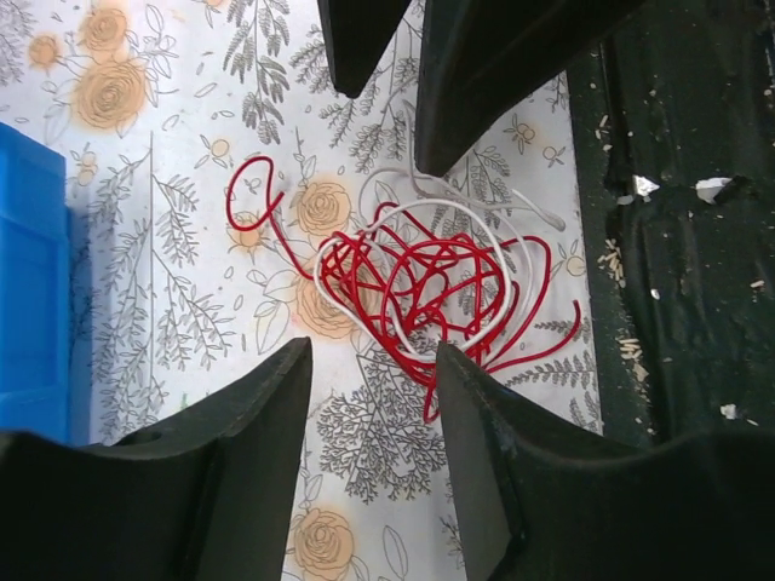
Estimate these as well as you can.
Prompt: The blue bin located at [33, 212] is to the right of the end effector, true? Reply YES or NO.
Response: NO.

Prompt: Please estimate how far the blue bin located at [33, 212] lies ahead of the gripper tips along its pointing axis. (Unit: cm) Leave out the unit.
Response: 7.3

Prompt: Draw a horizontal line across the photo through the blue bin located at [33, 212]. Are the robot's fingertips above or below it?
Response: Below.

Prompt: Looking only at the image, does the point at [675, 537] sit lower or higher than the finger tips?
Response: Lower.

